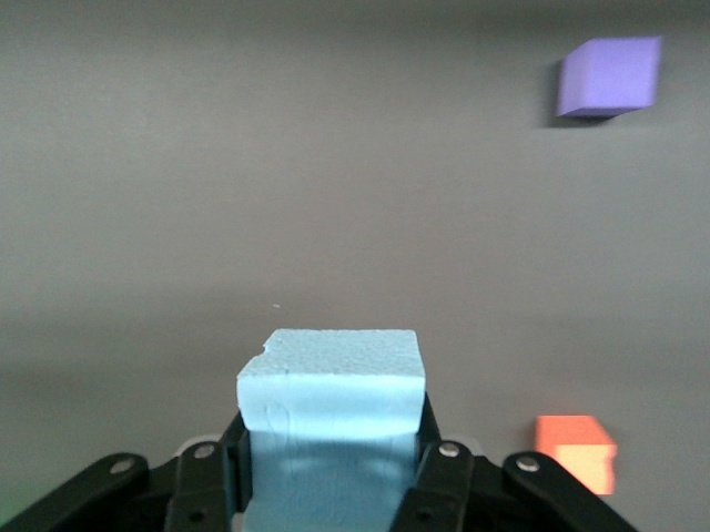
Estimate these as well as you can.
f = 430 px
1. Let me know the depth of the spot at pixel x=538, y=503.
3.8 in
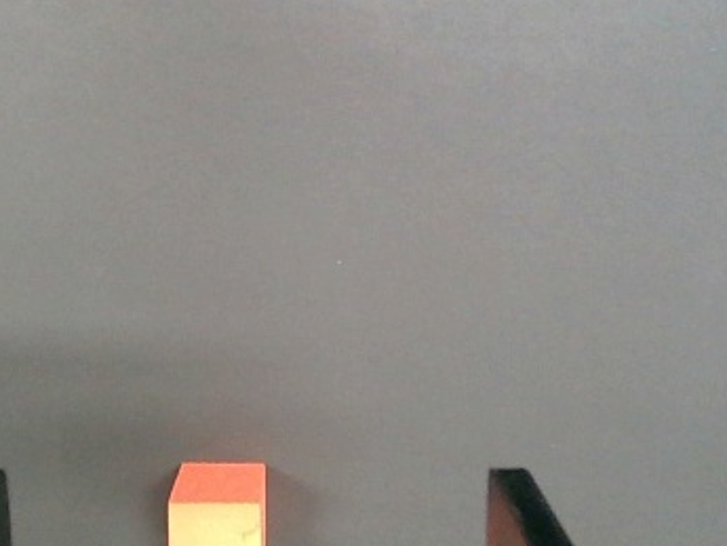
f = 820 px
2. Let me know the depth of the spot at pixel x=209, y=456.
23.3 in
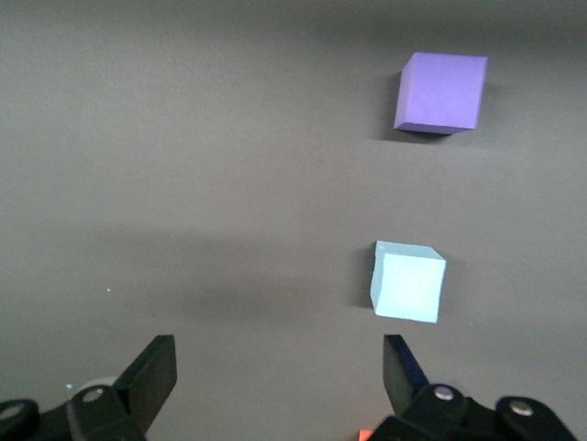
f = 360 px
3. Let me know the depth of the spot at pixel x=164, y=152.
16.0 in
